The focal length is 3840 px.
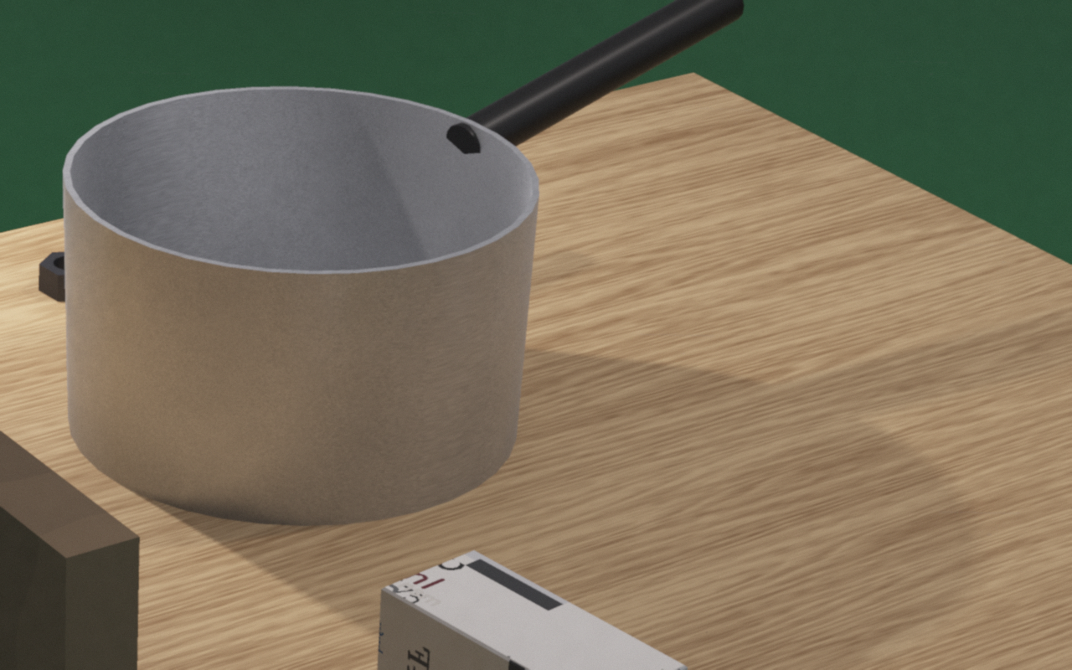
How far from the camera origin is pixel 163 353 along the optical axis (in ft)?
5.106

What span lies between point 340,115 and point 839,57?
8.079 ft

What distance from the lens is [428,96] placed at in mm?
3952

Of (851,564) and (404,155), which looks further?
(404,155)

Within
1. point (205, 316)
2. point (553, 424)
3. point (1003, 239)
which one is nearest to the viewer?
point (205, 316)

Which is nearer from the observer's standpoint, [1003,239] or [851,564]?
[851,564]

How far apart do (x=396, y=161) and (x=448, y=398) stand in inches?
6.58

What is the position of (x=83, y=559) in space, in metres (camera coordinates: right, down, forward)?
(-0.105, 0.052, 0.892)

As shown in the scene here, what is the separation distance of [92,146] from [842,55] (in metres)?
2.551

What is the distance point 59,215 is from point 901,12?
1.096 m

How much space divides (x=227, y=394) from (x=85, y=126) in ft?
7.569

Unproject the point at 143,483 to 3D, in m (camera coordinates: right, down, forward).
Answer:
(-0.162, 0.061, 1.589)

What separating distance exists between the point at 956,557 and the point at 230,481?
30.1 cm

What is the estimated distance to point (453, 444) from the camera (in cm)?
159.2

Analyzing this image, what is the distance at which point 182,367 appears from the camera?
155.4cm

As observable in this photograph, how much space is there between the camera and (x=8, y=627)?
36.23 inches

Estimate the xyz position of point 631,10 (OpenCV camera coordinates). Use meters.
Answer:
(0.105, -0.356, 4.218)

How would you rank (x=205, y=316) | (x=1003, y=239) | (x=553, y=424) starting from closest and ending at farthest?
1. (x=205, y=316)
2. (x=553, y=424)
3. (x=1003, y=239)

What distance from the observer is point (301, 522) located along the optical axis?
1576 mm

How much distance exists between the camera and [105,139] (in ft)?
5.426

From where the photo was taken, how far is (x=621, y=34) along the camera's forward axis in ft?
5.701

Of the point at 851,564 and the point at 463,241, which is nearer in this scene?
the point at 851,564

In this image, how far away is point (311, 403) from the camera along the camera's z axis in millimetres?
1551
